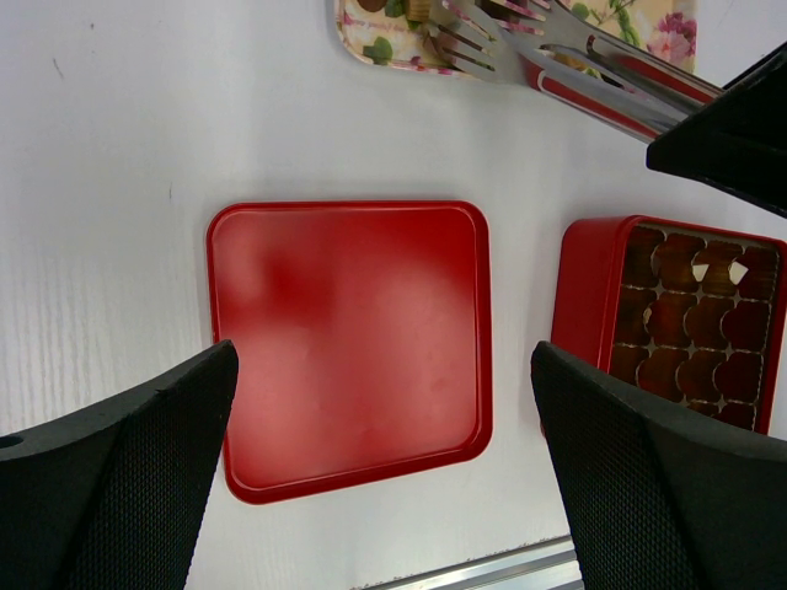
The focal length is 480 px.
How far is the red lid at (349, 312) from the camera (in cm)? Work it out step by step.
Real span ≈ 18.8 cm
Opposite edges: (346, 203), (356, 483)
Span in pixels = √((356 - 346)² + (483 - 203)²) = 280 px
Depth = focal length · real span / span in pixels = 480 · 18.8 / 280 = 32.2 cm
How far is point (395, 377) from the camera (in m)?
0.333
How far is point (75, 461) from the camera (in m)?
0.073
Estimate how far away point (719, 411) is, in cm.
38.4
